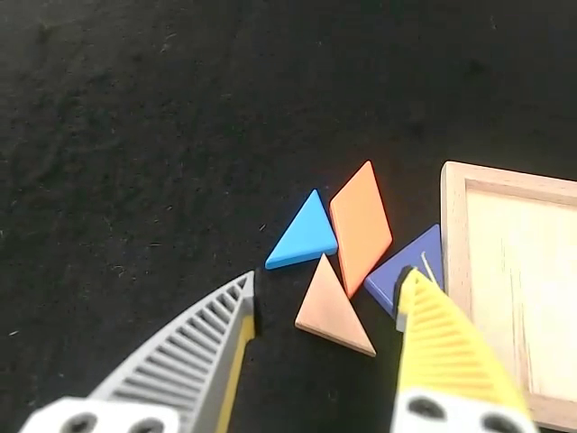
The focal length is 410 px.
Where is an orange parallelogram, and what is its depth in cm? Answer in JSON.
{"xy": [361, 226], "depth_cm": 19.1}
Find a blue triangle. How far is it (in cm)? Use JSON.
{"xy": [305, 238], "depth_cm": 18.7}
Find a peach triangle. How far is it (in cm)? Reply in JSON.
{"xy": [331, 311], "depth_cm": 17.2}
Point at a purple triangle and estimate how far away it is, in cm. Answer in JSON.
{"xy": [413, 252], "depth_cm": 18.6}
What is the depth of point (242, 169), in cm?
21.7
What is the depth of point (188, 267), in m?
0.19
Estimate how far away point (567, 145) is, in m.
0.23
